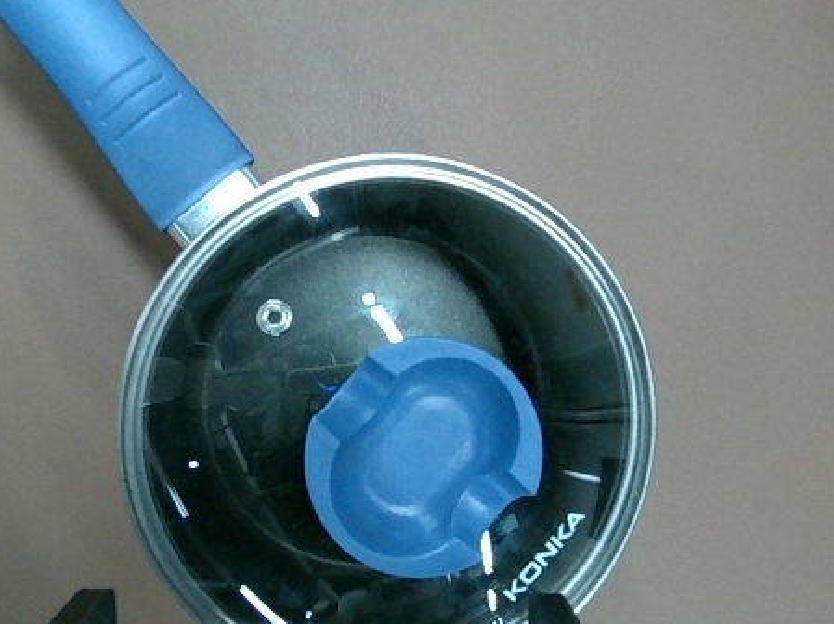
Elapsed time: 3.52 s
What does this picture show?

A pot with a blue handle and a glass lid sits on a plain brownish surface, seen from above.

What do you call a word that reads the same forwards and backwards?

A palindrome

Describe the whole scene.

A dark pot with a long blue handle is seen from above on a plain brownish surface. Its glass lid has a metal rim, a small round metal vent, a blue knob and the word KONKA in white letters. Bright reflections show on the glass, and two dark tips, likely the gripper's, poke in at the bottom edge.

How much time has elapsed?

3.52 s

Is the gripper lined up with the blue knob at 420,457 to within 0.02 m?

No

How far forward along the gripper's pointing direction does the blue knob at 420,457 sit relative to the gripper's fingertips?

0.023 m in the pointing direction.

